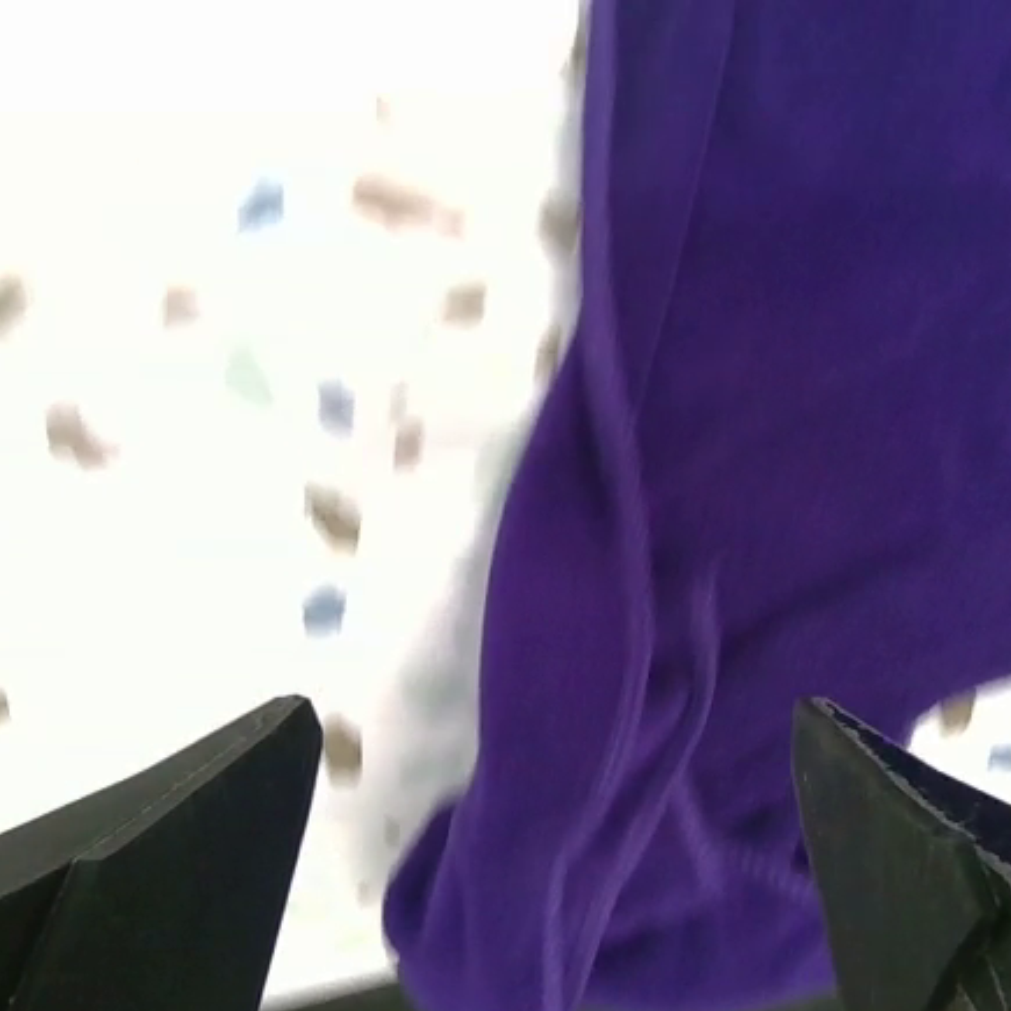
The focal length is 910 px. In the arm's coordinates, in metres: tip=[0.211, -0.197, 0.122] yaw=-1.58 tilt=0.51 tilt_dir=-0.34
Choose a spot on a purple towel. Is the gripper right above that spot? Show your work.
Purple towel: pixel (954, 331)
Where the gripper would land: (495, 523)
Gap right in the image ≈ 0.131 m
Gap up in the image ≈ 0.049 m
Image right, in the arm's axes = (cos(yaw), sin(yaw)) = (cos(-1.58), sin(-1.58)) = (-0.009, -1.000)
Image up, in the arm's axes = (-sin(yaw), cos(yaw)) = (1.000, -0.009)
Move = gap right × image right + gap up × image up = 0.131 × (-0.009, -1.000) + 0.049 × (1.000, -0.009) = (0.048, -0.131) m
Goal = tip + move = (0.211, -0.197) + (0.048, -0.131) = (0.259, -0.328) m
Length of the move = √(0.048² + (-0.131)²) = 0.140 m
Lined up (within 0.02 m)? 0.140 ≥ 0.02, so no
